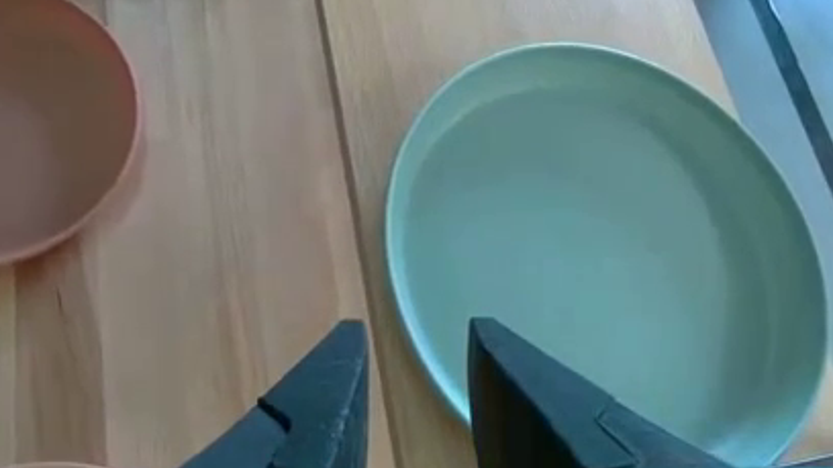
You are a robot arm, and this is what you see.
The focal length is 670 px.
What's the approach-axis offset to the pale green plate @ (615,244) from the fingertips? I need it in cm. 16.3 cm.
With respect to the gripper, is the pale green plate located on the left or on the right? Right.
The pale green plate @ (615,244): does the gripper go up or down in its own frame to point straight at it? Down.
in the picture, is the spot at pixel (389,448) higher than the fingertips No.
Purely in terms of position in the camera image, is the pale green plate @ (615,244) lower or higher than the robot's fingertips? Higher.
